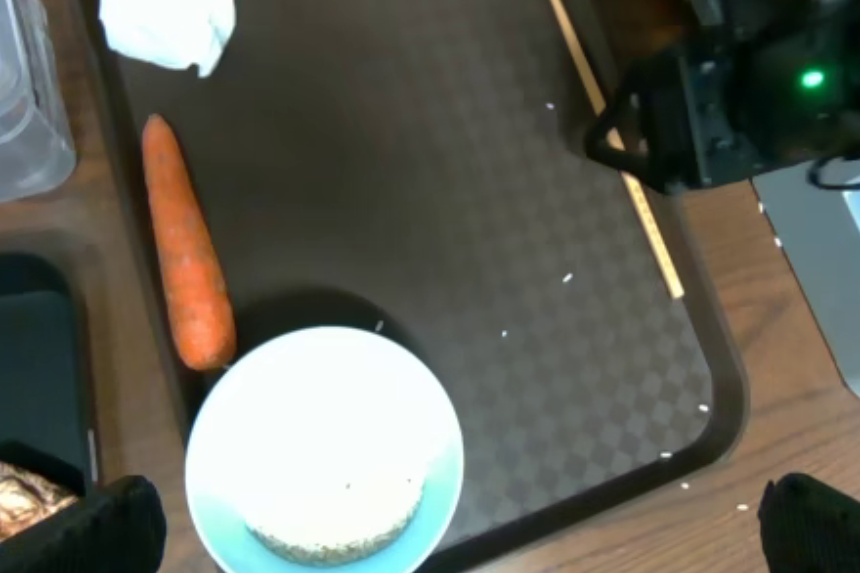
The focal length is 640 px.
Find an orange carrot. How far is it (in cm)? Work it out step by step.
Position in the image: (198, 306)
Edges: (157, 248), (208, 236)
Size in pixels = √((208 − 157)² + (248 − 236)²) = 52 px
Actual size ≈ 2.4 cm
Distance from the camera = focal length × actual size ÷ size in pixels = 640 × 2.4 ÷ 52 = 29.5 cm
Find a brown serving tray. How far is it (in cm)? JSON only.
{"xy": [415, 218], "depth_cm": 36.2}
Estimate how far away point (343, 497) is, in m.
0.307
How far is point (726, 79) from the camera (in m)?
0.263
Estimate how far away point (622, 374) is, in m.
0.369
